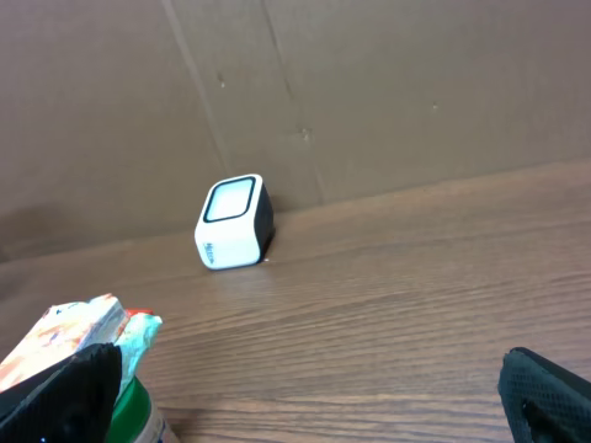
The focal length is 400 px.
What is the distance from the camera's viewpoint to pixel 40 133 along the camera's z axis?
73.8cm

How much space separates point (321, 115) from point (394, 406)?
422mm

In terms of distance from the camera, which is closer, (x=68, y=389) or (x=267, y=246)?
(x=68, y=389)

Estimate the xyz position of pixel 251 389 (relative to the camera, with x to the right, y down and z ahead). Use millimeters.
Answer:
(-37, 145, 346)

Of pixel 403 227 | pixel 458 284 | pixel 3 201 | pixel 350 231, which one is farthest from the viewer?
pixel 3 201

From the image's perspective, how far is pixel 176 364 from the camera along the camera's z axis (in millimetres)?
407

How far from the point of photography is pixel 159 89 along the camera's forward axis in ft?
2.090

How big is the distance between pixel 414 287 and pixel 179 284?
325 millimetres

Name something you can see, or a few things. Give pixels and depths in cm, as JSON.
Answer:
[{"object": "snack packet", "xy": [68, 339], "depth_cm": 25.1}, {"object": "brown cardboard wall", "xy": [415, 85], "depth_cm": 53.9}, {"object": "scanner", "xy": [233, 222], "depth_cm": 53.5}]

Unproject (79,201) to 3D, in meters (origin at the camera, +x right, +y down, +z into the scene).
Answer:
(-0.418, -0.040, 0.788)

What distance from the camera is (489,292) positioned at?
36.1cm

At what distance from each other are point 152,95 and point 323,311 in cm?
45.7

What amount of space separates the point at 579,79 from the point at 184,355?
57.7 centimetres

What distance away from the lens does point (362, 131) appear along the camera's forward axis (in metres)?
0.586

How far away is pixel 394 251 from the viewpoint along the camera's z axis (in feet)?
1.541

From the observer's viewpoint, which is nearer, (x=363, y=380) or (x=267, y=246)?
(x=363, y=380)

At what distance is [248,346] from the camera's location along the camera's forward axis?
0.400 metres

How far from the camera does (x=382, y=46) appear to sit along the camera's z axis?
0.526m
